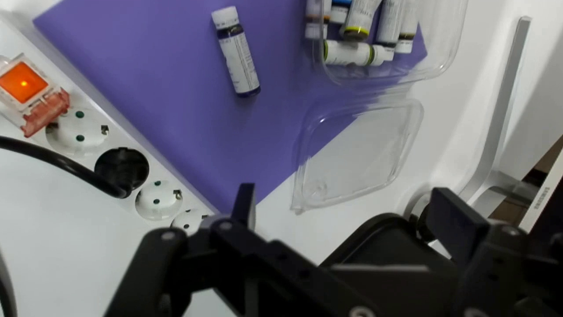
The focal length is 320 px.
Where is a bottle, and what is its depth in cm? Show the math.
Pixel: (233, 43)
Endpoints: (224, 56), (249, 48)
Size in pixels = sqrt((249 - 224)**2 + (56 - 48)**2) = 26 px
Actual size ~ 2.3 cm
Distance = focal length * actual size / size in pixels = 320 * 2.3 / 26 = 28.3 cm
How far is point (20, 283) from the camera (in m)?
0.291
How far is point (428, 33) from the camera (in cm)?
40.8
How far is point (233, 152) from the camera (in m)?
0.341
